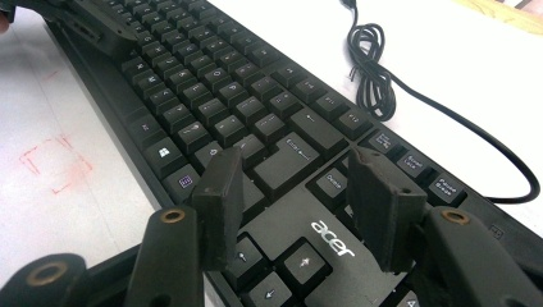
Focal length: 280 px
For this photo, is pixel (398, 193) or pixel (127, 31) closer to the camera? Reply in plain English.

Pixel (398, 193) is nearer.

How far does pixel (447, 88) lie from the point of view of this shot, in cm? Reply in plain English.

Estimated at 21.9 cm.

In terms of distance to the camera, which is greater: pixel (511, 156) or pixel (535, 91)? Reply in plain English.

That's pixel (535, 91).

